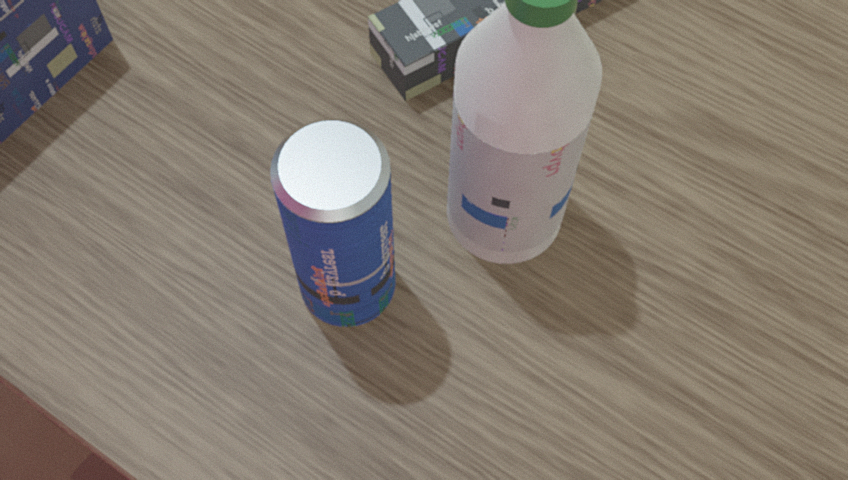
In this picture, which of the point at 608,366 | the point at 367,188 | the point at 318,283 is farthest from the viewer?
the point at 608,366

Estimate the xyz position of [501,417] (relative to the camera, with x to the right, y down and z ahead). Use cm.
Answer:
(4.1, 9.4, 52.9)

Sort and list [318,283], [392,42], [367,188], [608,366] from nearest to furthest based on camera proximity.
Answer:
[367,188]
[318,283]
[608,366]
[392,42]

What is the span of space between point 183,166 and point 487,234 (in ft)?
0.620

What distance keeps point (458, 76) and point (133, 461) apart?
0.258m

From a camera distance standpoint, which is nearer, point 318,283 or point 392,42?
point 318,283

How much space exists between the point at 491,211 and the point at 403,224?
3.08 inches

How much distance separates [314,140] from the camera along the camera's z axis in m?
0.446

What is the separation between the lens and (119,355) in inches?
21.34

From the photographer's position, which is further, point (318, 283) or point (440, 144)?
point (440, 144)

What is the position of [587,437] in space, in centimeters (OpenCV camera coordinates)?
(8.5, 10.3, 52.4)

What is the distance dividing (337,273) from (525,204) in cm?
10.1

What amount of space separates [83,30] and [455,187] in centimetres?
25.4

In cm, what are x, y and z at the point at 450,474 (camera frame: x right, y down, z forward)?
(1.4, 12.0, 51.5)

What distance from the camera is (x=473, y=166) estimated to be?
0.488m

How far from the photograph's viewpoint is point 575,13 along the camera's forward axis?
0.643 m

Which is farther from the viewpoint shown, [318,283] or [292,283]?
[292,283]

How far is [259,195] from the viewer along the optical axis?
0.586 metres

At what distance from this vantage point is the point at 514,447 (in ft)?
1.711

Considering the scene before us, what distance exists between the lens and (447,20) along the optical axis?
596mm

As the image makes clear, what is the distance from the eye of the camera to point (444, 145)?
602mm

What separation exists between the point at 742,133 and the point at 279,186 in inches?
12.19

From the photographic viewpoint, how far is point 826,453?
52.1 cm
